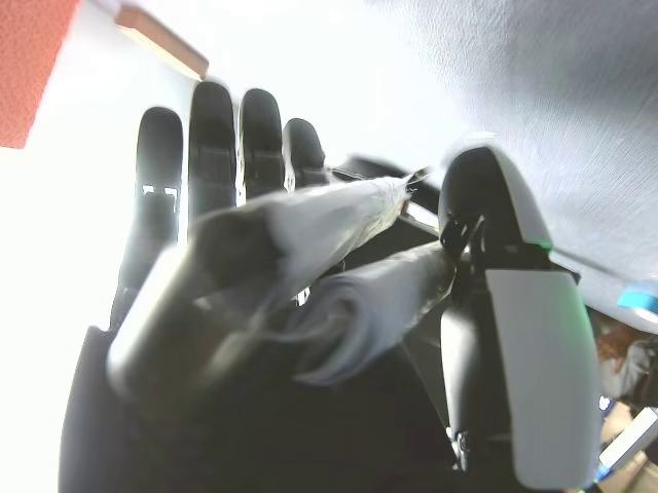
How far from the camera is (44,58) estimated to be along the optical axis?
0.136m

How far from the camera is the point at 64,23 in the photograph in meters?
0.137

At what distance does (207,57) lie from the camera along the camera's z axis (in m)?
0.253

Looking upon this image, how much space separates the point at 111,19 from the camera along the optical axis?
248mm

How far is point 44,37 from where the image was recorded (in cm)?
13.2
